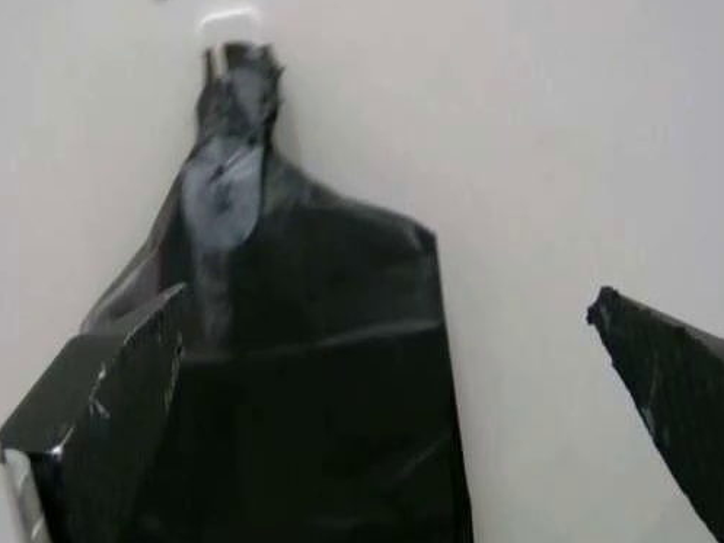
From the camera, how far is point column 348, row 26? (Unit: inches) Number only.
14.9
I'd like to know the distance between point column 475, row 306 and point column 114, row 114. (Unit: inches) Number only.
13.0
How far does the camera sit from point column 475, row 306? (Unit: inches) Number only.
15.8
